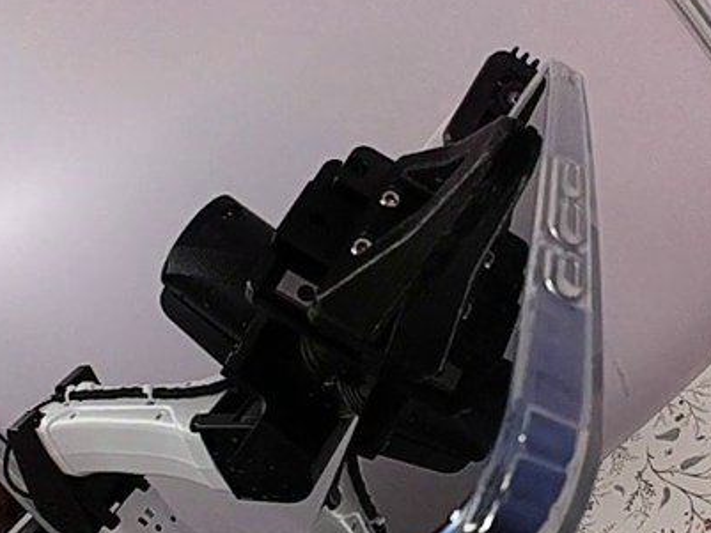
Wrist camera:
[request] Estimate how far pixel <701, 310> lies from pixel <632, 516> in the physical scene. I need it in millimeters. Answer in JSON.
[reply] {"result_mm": 293}
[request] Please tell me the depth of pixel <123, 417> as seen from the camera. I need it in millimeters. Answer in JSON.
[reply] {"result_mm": 367}
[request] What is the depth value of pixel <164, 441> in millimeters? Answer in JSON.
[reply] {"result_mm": 346}
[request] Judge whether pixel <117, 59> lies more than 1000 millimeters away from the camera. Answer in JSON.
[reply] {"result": false}
